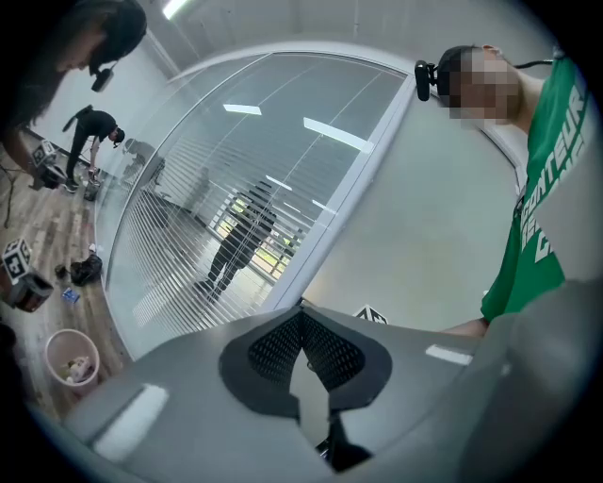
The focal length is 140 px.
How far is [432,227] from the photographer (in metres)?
0.32

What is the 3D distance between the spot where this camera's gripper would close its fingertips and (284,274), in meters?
0.23

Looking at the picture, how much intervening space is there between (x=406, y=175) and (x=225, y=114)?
2.652ft

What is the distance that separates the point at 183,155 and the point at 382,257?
0.90 m

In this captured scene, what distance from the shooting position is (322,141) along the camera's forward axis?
39.7 cm

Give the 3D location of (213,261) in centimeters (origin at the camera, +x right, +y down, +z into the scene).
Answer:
(-26.6, 7.1, 38.7)

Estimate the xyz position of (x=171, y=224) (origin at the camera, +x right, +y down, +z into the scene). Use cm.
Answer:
(-51.5, -5.3, 44.3)

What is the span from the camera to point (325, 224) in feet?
1.10

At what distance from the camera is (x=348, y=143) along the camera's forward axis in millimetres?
382

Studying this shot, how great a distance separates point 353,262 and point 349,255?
0.075 feet

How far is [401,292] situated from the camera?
31.3cm

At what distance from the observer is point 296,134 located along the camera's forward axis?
41.6 centimetres

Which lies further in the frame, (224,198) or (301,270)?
(224,198)

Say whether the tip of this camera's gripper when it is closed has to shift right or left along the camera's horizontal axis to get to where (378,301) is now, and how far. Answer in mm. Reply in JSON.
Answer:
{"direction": "right", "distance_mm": 189}

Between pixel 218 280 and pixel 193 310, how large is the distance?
16.1 cm

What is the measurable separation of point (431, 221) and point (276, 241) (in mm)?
449

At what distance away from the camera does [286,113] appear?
442 millimetres

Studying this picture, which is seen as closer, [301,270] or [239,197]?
[301,270]

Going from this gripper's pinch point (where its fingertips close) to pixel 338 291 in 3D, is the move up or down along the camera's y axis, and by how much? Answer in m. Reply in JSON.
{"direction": "down", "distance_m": 0.083}

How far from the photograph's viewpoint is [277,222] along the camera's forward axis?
14.61 inches

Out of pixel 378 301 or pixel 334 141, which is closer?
pixel 378 301

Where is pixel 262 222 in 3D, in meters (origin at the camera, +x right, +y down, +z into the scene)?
(-0.106, -0.044, 0.378)

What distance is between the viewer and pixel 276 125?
43.6 cm

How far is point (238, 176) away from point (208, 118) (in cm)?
51.3

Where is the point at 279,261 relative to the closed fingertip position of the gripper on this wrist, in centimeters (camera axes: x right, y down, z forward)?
(-6.3, 0.6, 24.2)
